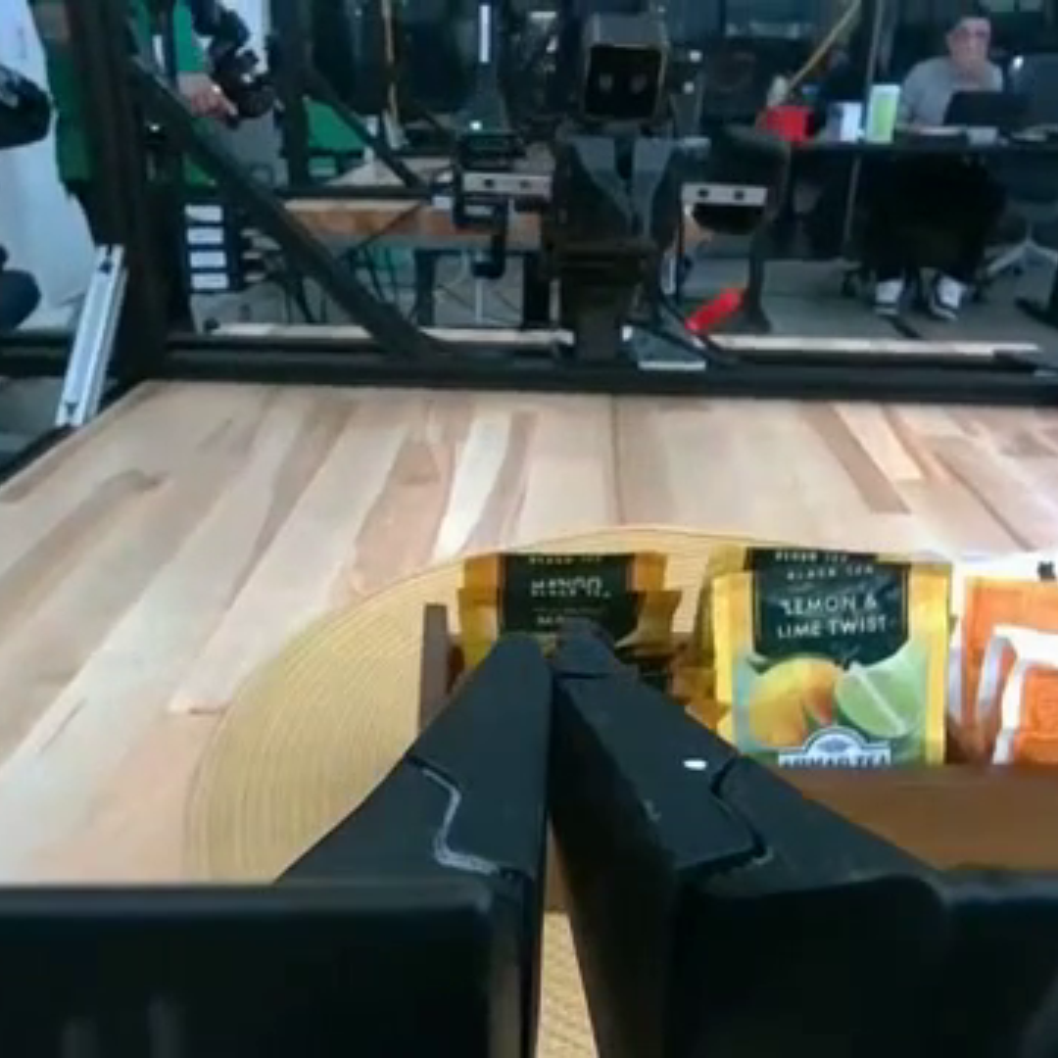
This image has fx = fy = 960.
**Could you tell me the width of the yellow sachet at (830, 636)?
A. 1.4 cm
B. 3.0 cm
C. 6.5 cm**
C. 6.5 cm

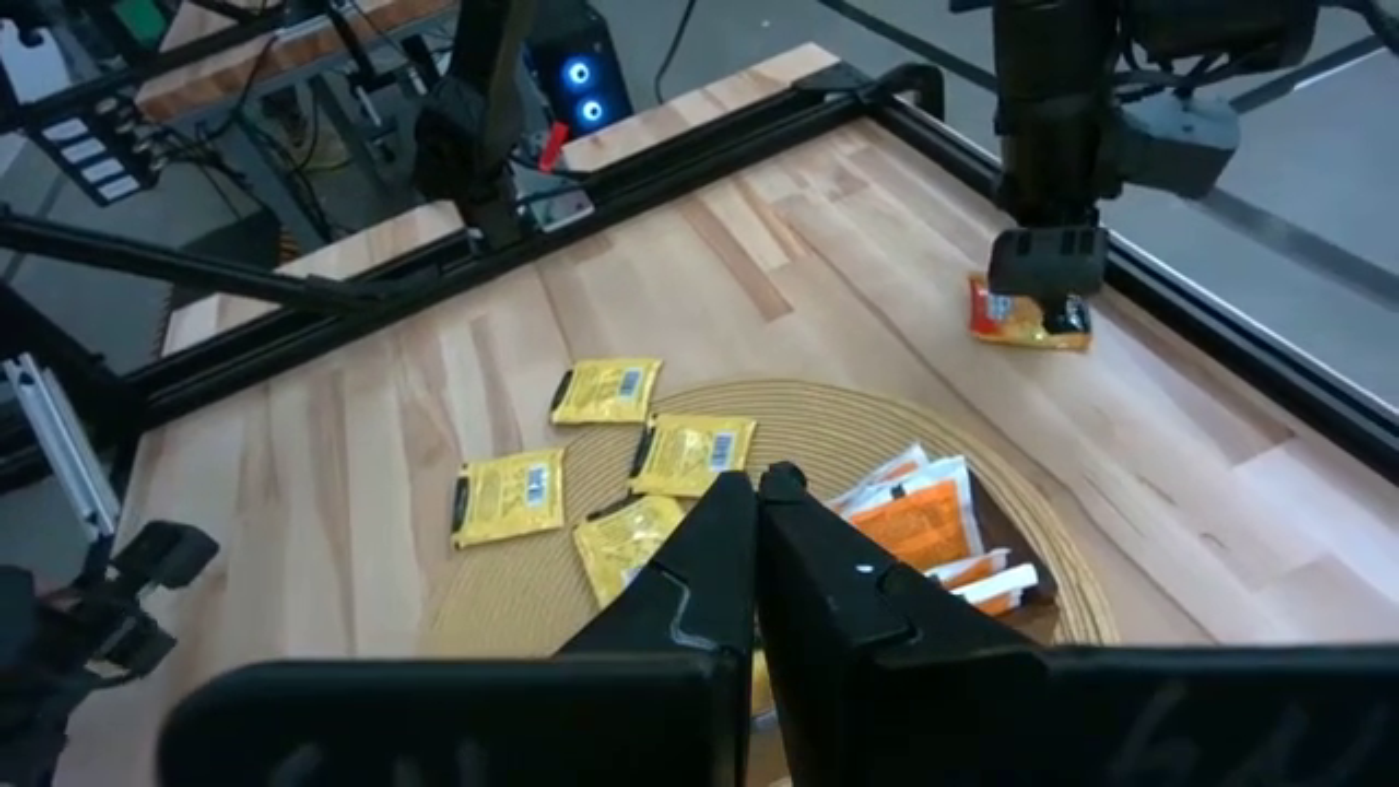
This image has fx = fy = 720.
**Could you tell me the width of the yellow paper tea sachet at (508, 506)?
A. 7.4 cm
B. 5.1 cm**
A. 7.4 cm

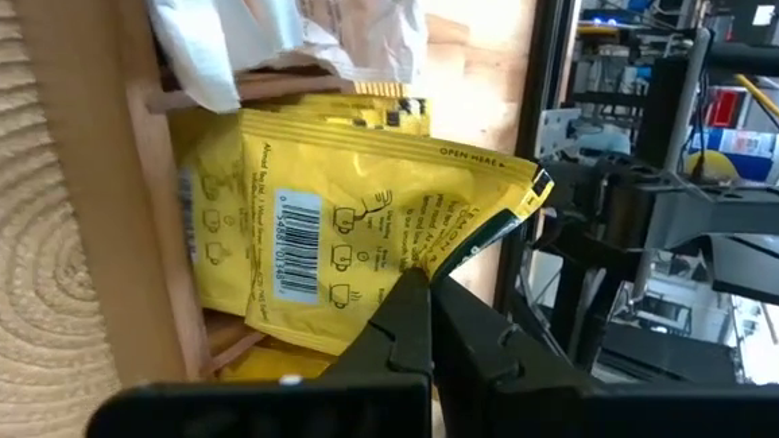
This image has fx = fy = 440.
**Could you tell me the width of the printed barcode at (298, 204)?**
1.2 cm

